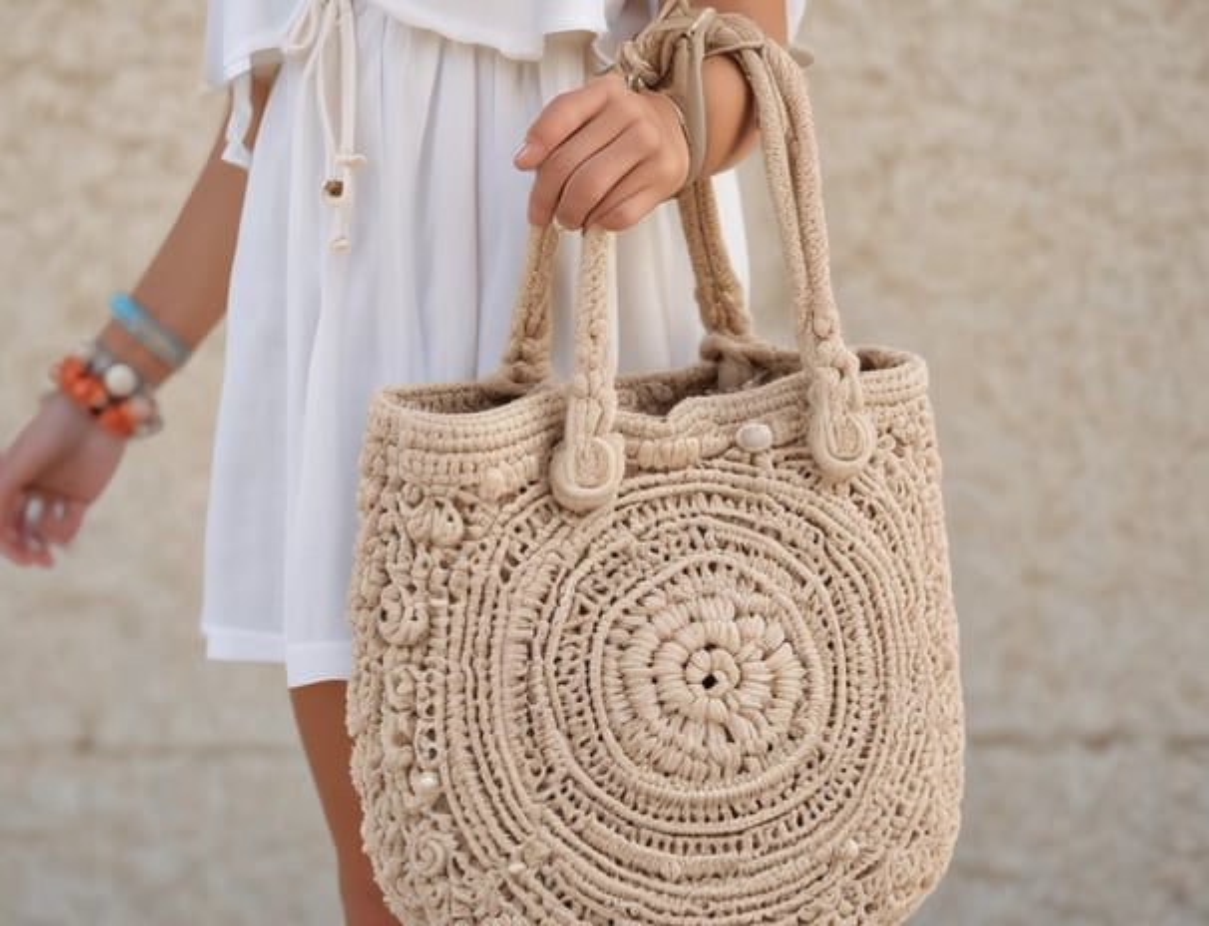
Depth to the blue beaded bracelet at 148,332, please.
The depth is 1.54 m.
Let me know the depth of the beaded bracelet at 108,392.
That's 1.55 m.
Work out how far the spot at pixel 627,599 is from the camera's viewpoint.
I'd estimate 1.24 m.
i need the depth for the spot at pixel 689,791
Roughly 1.25 m from the viewpoint.
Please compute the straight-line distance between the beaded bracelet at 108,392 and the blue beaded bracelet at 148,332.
0.05 m
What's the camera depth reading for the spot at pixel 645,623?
About 1.24 m.
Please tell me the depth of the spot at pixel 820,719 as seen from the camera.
Depth: 1.27 m.
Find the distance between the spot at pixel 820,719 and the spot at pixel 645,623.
Approximately 0.11 m.
